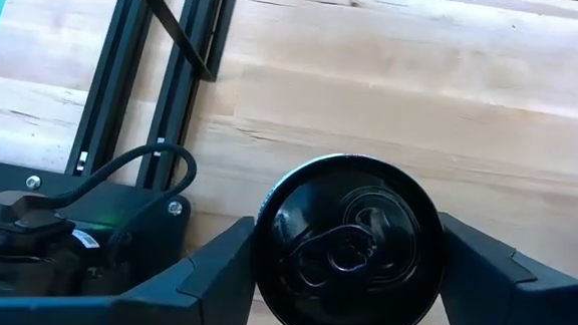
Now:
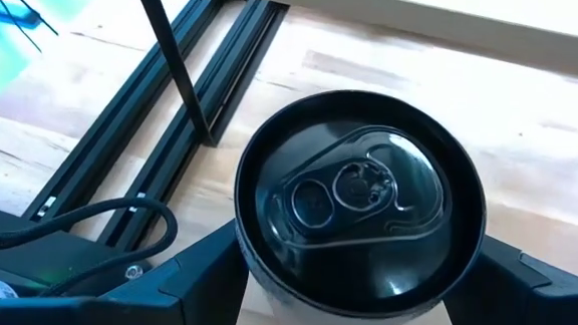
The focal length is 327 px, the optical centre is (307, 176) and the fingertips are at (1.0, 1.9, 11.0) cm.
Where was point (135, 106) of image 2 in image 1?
[128, 49]
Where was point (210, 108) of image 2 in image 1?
[201, 42]
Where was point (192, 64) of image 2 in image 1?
out of view
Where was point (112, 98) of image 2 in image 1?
[104, 46]
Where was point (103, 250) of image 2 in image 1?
[143, 192]
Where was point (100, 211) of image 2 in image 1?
[129, 159]
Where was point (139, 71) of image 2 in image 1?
[121, 8]
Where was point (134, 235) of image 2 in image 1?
[165, 173]
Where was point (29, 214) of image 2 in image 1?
[70, 170]
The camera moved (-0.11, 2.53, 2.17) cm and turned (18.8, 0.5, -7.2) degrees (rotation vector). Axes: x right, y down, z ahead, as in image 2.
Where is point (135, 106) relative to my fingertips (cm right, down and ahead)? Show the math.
Same point in image 1: (128, 49)
Lens distortion: small
Corrected for the turn = (128, 49) rotated by (-18.8, -0.5, 7.2) degrees = (148, 142)
Shift in y = 142 - 106 = 36 px
Pixels from centre = 142 - 176 = -34 px
Depth = (focal length × move down - pixels from centre × move ahead) / shift = (327 × 2.53 - (-34) × 2.17) / 36 = (827.31 - (-73.78)) / 36 = 901.09 / 36 = 25.0 cm
Right of the camera = (x - centre x) × depth / focal length = (135 - 307) × 25.0 / 327 = -13.1 cm
Down from the camera = (y - centre y) × depth / focal length = (106 - 176) × 25.0 / 327 = -5.4 cm
Offset = (right, down, depth) - fingertips = (-13.1, -5.4, 25.0) - (1.0, 1.9, 11.0) = (-14.1, -7.3, 14.0) cm
Between the fingers? no
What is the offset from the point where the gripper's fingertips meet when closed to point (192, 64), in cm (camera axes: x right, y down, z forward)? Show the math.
Same point in image 1: out of view, so can't triangulate
Depth by eye ≈ 28.8 cm
Right of the camera = (x - centre x) × depth / focal length = (192 - 307) × 28.8 / 327 = -10.1 cm
Down from the camera = (y - centre y) × depth / focal length = (64 - 176) × 28.8 / 327 = -9.9 cm
Offset = (right, down, depth) - fingertips = (-10.1, -9.9, 28.8) - (1.0, 1.9, 11.0) = (-11.1, -11.8, 17.8) cm
Between the fingers? no
